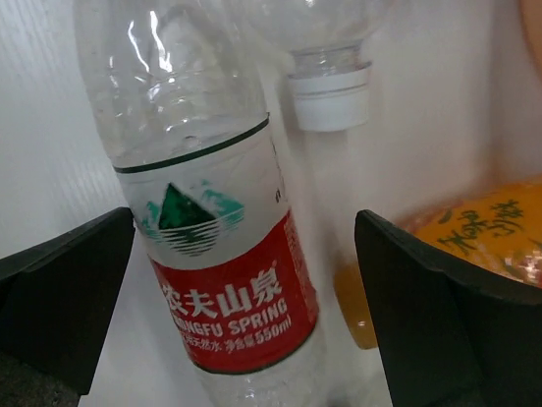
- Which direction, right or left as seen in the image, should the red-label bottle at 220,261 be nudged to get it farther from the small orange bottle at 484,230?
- left
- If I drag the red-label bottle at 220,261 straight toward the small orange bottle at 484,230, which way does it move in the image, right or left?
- right
